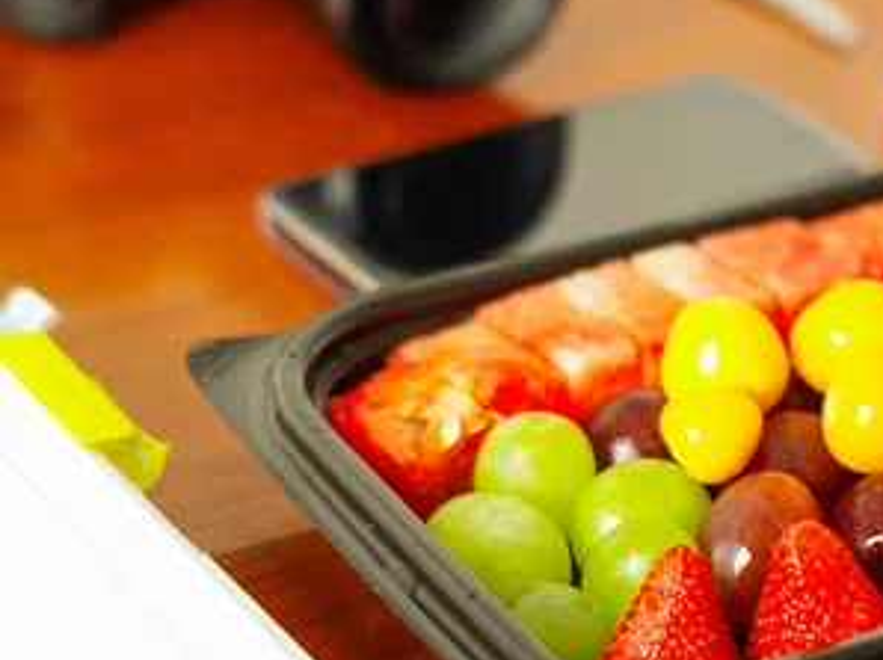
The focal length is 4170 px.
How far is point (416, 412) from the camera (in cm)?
69.3
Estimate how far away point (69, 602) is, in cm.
63.5
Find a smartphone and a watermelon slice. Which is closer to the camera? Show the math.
Smartphone: pixel (552, 184), depth: about 81.7 cm
Watermelon slice: pixel (442, 409), depth: about 69.3 cm
Depths: 69.3 < 81.7
Closer to the camera: watermelon slice
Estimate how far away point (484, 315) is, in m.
0.719
